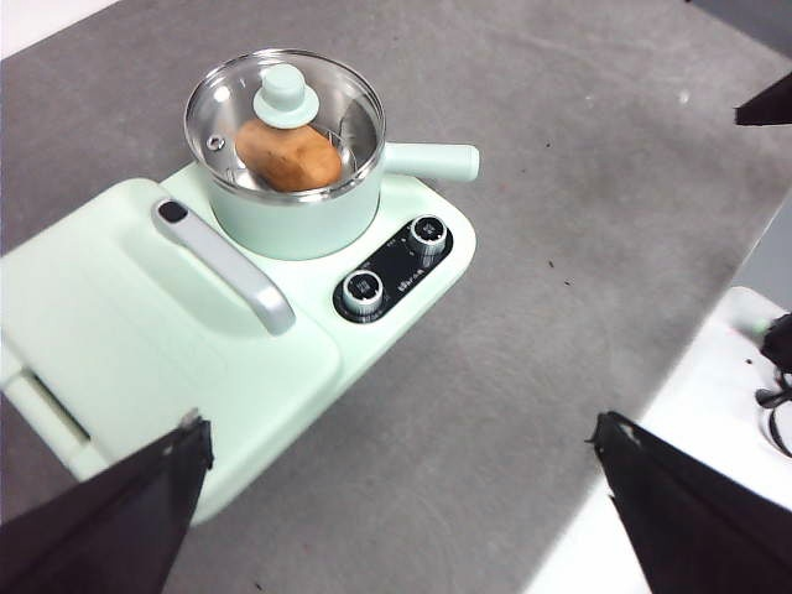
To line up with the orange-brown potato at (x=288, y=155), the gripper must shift left.
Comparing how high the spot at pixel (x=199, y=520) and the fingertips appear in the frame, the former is lower.
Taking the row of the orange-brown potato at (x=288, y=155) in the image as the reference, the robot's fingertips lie below it.
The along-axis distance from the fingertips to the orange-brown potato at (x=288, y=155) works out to 35 centimeters.
